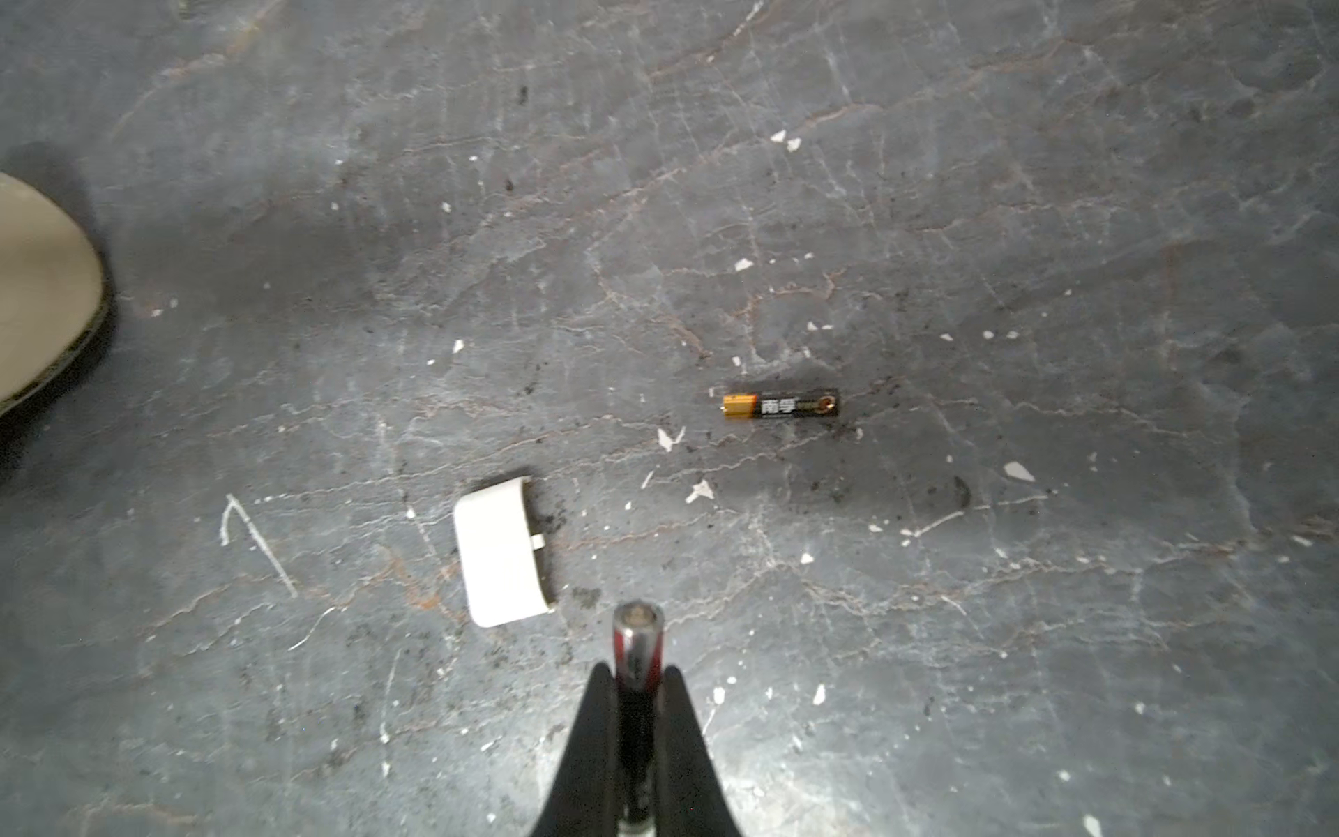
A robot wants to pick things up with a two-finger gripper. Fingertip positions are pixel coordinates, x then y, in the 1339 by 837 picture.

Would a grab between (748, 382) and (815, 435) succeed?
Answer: No

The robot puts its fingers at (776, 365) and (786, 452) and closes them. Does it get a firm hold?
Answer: Yes

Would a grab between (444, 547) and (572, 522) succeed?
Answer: Yes

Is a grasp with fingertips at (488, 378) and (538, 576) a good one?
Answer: No

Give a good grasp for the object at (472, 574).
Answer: [[451, 567], [570, 531]]

